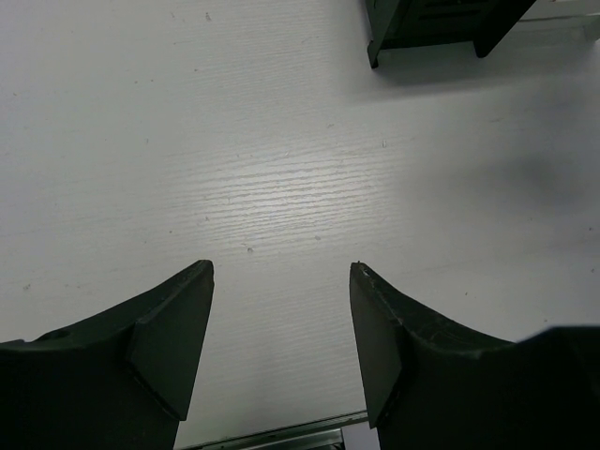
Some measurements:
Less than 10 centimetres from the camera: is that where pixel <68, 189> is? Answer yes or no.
No
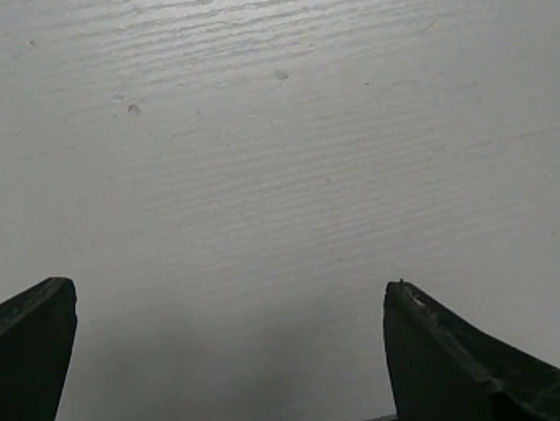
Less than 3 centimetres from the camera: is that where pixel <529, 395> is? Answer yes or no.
No
